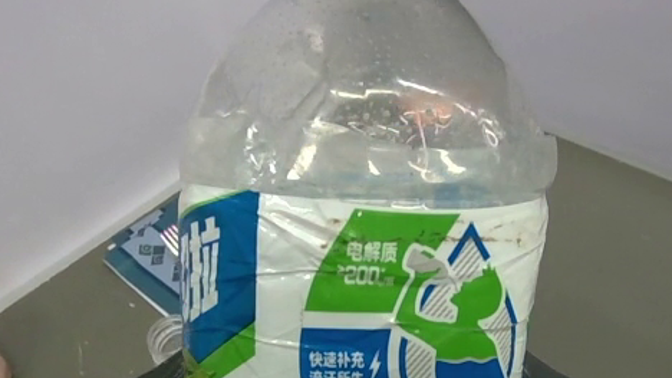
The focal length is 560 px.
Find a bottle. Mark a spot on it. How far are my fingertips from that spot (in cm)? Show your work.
Where the fingertips would meet: at (355, 338), depth ~ 14.9 cm
Bottle: at (368, 163), depth ~ 7.6 cm
Forward = object depth - fingertip depth = 7.6 - 14.9 = -7.3 cm
Right of the fingertips ~ 0.1 cm
Down from the fingertips ~ -3.3 cm
Distance = sqrt(forward**2 + right**2 + down**2) = sqrt((-7.3)**2 + 0.1**2 + (-3.3)**2) = 8.0 cm
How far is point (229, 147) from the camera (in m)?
0.08
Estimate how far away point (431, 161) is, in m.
0.08
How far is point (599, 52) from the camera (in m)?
0.72
